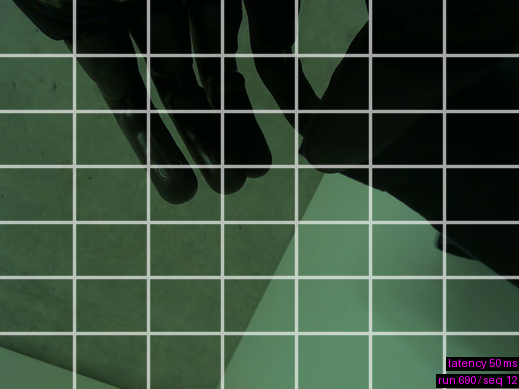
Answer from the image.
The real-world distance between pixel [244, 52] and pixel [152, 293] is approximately 467 mm.
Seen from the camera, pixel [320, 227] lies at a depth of 511 mm.
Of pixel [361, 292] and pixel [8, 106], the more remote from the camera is pixel [8, 106].
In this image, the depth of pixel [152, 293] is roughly 577 mm.
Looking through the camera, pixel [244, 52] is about 572 mm away.
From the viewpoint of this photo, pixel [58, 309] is 552 mm away.
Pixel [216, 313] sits 600 mm from the camera.
